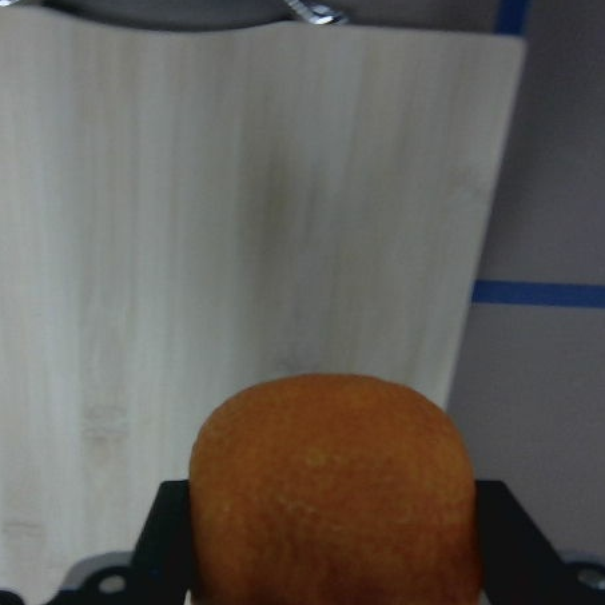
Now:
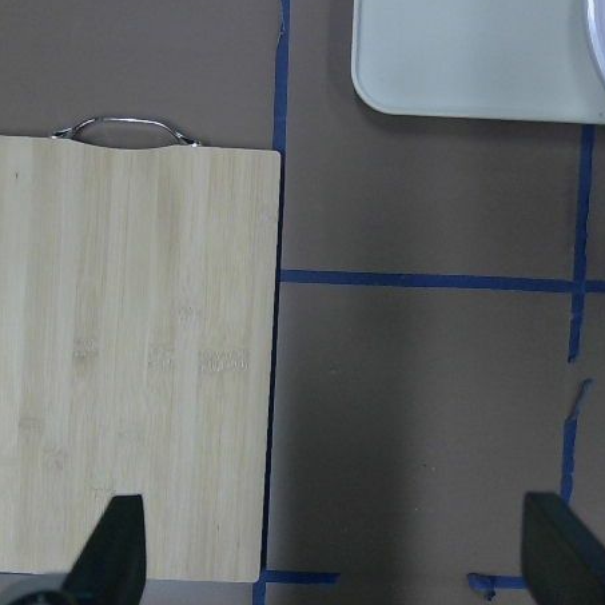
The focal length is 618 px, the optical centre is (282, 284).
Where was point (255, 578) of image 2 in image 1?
out of view
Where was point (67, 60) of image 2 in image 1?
out of view
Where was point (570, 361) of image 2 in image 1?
out of view
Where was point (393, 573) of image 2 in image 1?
out of view
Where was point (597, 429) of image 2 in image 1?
out of view
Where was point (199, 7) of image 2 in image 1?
out of view
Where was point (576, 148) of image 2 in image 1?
out of view
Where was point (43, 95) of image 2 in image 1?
out of view
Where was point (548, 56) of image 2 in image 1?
out of view
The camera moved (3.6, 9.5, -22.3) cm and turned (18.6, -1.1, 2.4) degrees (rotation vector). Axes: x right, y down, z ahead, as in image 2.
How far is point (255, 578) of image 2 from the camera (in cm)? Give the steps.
In image 1: out of view, so can't triangulate
Estimated depth ≈ 47.8 cm
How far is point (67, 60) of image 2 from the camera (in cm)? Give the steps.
In image 1: out of view, so can't triangulate
Estimated depth ≈ 47.0 cm
